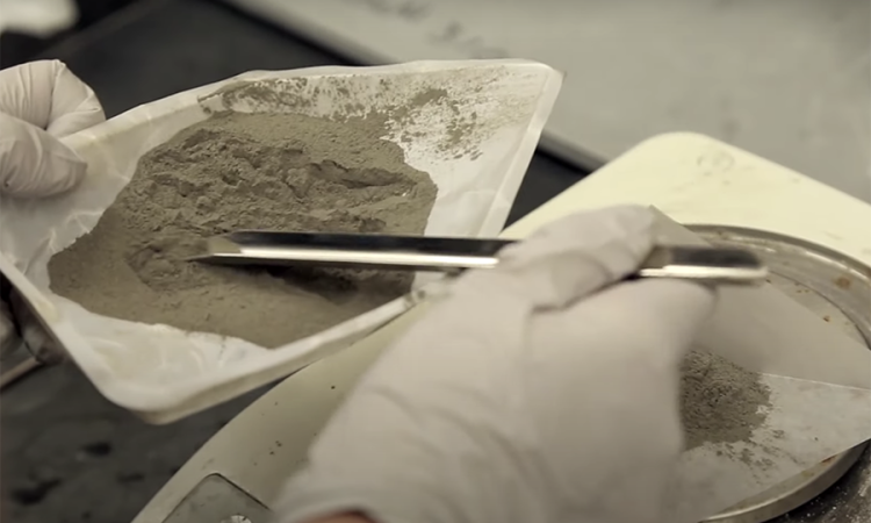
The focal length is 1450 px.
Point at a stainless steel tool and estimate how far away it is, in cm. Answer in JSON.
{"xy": [455, 253], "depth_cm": 41.2}
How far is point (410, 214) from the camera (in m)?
0.457
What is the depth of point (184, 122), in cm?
48.3
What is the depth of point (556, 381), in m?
0.381
